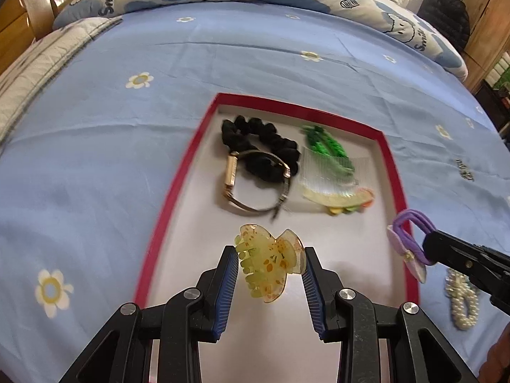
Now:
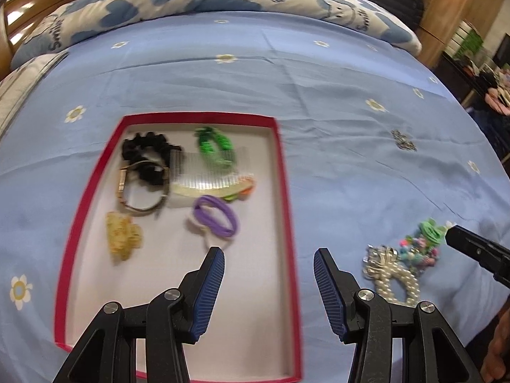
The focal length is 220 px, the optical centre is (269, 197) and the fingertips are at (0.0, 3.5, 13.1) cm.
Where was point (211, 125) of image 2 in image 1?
[320, 126]
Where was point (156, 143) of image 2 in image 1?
[263, 132]
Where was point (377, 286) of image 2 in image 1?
[453, 303]
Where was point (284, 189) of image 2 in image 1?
[402, 207]
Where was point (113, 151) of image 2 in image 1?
[205, 132]
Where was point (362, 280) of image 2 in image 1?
[443, 297]
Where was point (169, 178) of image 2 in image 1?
[291, 176]
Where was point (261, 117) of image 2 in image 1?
[369, 128]
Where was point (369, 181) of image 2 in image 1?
[445, 206]
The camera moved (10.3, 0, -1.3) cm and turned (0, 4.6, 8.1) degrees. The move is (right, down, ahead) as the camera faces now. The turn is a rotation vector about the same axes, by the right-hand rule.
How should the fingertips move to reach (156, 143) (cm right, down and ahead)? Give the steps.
Same point in image 1: (263, 132)
Lens distortion: too large to triangulate
Depth by eye ≈ 23.1 cm
Right of the camera ≈ -13.4 cm
Down from the camera ≈ -6.4 cm
Offset = (right, down, depth) - fingertips = (-13.4, -6.4, 23.1) - (0.0, 3.5, 13.1) = (-13.4, -9.9, 10.0) cm
Between the fingers? no
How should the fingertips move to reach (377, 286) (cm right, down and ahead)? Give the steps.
Same point in image 1: (453, 303)
Lens distortion: too large to triangulate
Depth by eye ≈ 19.5 cm
Right of the camera ≈ 11.3 cm
Down from the camera ≈ 9.2 cm
Offset = (right, down, depth) - fingertips = (11.3, 9.2, 19.5) - (0.0, 3.5, 13.1) = (11.3, 5.7, 6.4) cm
Between the fingers? no
